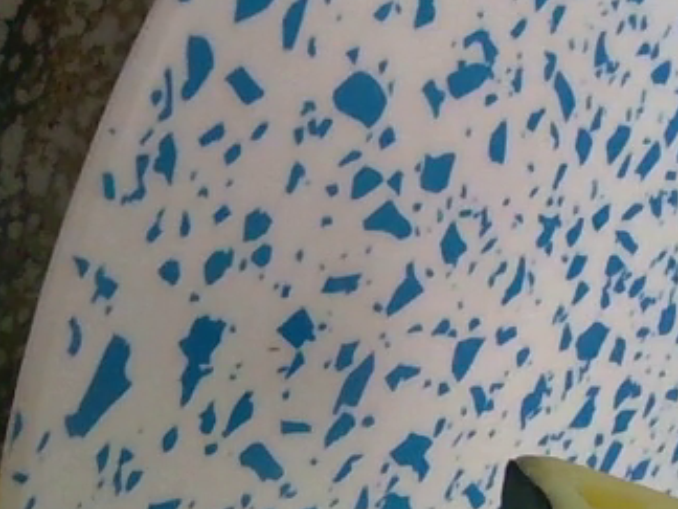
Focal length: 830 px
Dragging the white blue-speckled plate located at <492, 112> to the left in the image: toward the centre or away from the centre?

toward the centre

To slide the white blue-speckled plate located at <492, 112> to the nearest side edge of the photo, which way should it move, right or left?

right

